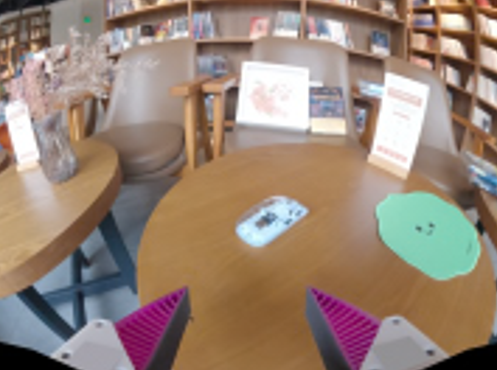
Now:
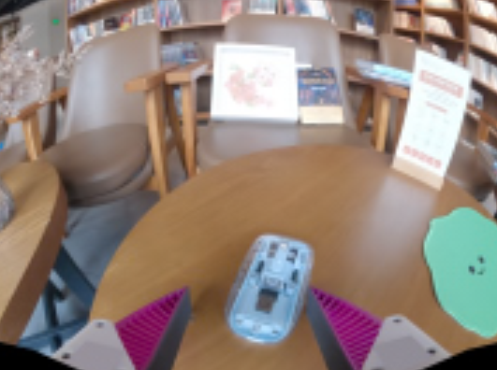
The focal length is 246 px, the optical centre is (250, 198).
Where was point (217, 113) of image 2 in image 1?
[241, 119]
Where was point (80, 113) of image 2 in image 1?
[121, 109]
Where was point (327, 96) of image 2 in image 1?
[333, 110]
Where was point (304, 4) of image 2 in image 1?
[325, 26]
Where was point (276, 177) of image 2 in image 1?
[278, 160]
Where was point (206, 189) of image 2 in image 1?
[230, 163]
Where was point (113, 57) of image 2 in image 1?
[155, 64]
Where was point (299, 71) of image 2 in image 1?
[311, 88]
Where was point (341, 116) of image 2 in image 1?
[344, 128]
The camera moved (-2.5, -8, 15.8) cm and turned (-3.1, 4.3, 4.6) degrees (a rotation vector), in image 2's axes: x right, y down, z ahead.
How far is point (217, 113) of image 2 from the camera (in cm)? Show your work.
Same point in image 1: (241, 119)
Lens distortion: small
With the camera's turn undone = (241, 119) rotated by (3.1, -4.3, -4.6) degrees = (215, 105)
Disparity in y = 105 - 113 = -8 px, too small to triangulate
Estimated depth ~ 77.2 cm
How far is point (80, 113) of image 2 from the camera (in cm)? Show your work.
Same point in image 1: (121, 109)
Lens distortion: too large to triangulate
Estimated depth ~ 80.9 cm
